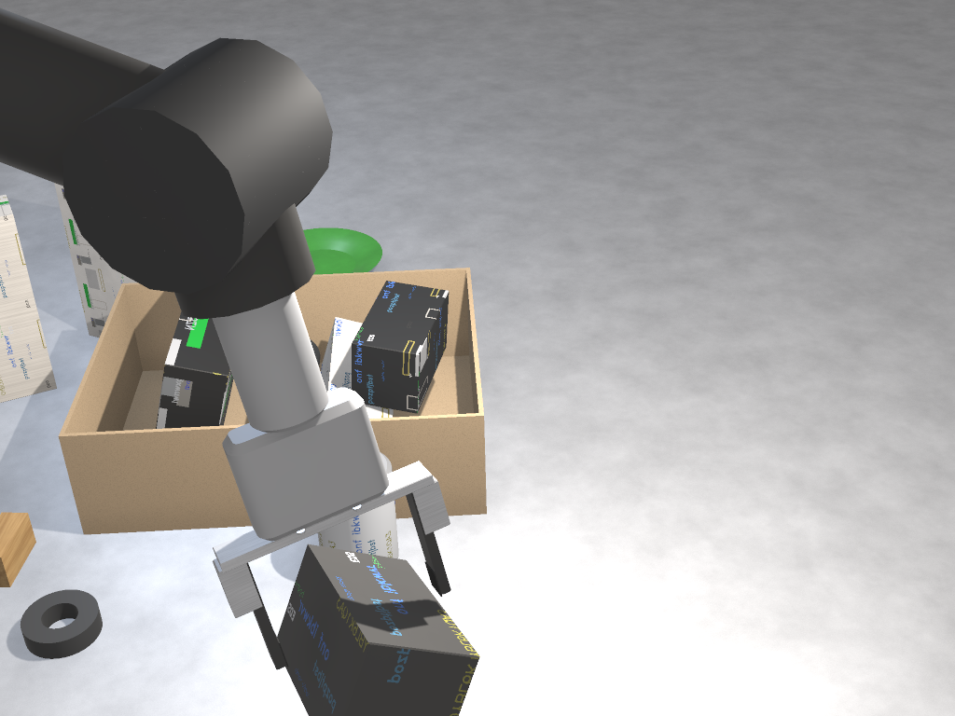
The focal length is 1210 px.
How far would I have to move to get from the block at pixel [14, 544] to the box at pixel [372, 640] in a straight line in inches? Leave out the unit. 24.4
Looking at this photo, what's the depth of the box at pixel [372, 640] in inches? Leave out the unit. 25.9
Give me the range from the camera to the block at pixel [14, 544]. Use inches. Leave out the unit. 45.1
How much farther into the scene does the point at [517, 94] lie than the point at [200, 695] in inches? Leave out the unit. 47.5
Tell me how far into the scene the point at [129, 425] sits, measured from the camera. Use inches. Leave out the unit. 53.3
